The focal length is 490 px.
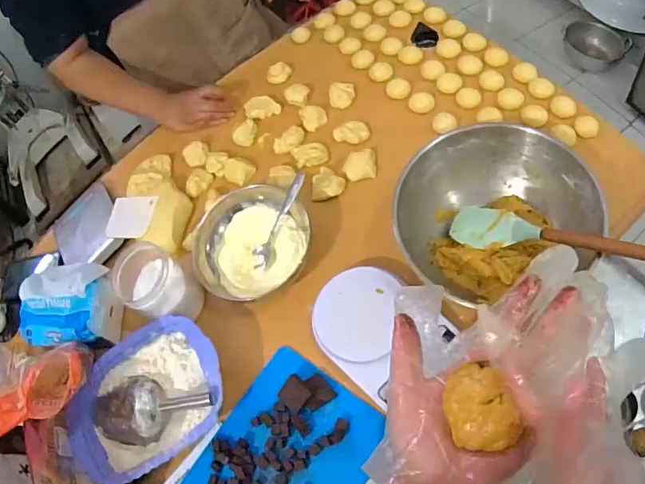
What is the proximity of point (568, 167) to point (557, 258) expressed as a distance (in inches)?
13.73

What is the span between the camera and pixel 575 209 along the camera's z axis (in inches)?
23.11

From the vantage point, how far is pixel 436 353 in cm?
30.9

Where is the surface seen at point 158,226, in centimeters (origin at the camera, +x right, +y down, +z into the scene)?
(-26.6, -3.1, 76.2)

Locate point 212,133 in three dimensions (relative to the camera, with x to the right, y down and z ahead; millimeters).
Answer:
(-197, -191, 840)

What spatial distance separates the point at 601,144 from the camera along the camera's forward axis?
0.664 m

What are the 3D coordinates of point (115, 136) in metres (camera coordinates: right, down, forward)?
(-0.855, -0.442, 1.852)

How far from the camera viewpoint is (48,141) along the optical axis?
199.6 centimetres

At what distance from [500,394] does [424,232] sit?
0.406m

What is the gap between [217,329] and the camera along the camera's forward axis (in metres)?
0.693

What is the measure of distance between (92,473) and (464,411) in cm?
56.4

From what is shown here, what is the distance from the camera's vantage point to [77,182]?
1.821 m

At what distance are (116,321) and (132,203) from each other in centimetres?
19.9

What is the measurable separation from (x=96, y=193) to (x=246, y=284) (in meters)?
0.411

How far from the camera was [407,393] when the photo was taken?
297 millimetres

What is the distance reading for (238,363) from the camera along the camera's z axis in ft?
2.171

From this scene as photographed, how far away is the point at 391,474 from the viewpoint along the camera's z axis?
0.278m
